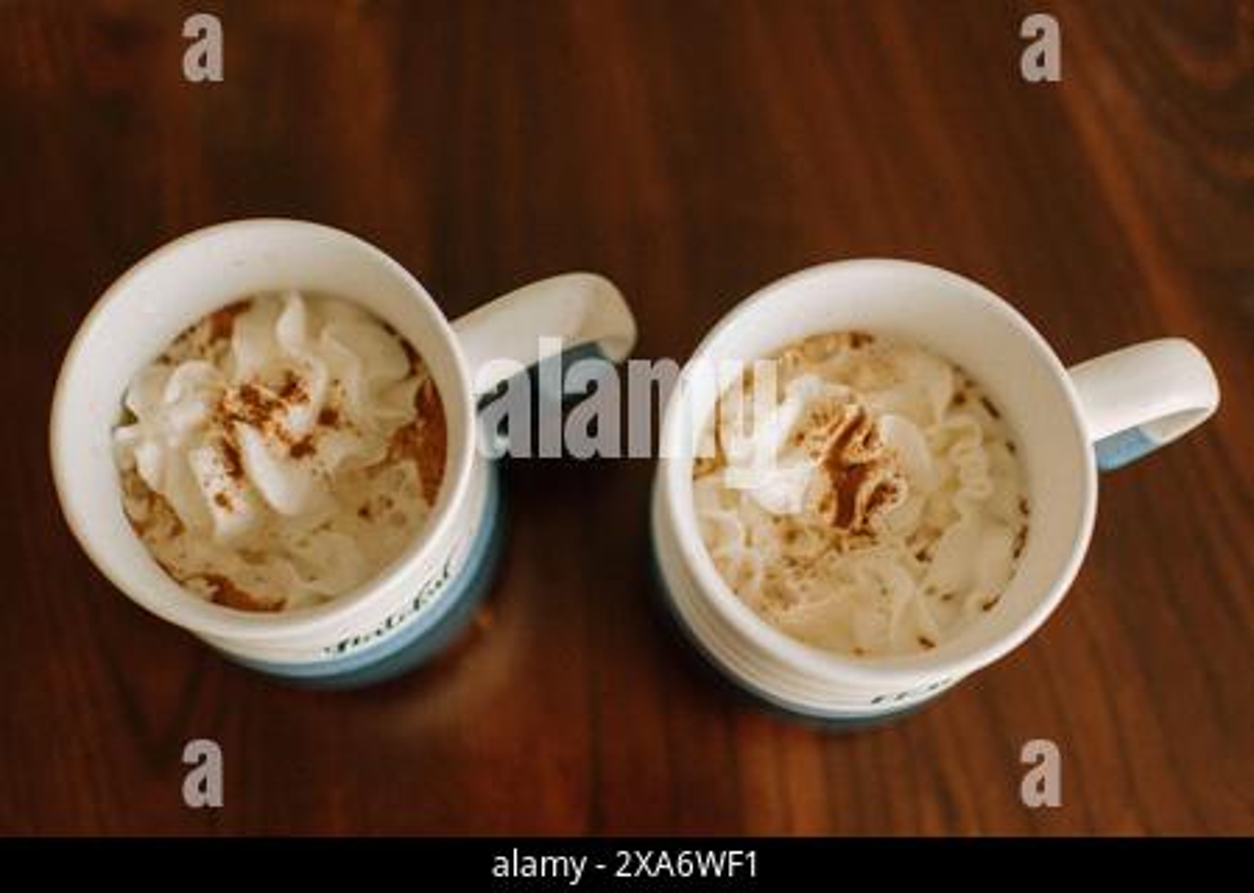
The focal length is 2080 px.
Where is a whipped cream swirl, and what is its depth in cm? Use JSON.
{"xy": [861, 495], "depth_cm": 44.4}
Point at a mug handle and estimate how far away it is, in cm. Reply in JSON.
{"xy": [546, 327], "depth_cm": 44.3}
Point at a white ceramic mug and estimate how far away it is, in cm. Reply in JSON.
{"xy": [453, 366], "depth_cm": 42.5}
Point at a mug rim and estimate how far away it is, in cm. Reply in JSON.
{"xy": [816, 654], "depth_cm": 40.7}
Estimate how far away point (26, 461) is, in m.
0.489
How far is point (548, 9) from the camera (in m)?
0.532
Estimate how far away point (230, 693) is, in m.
0.472
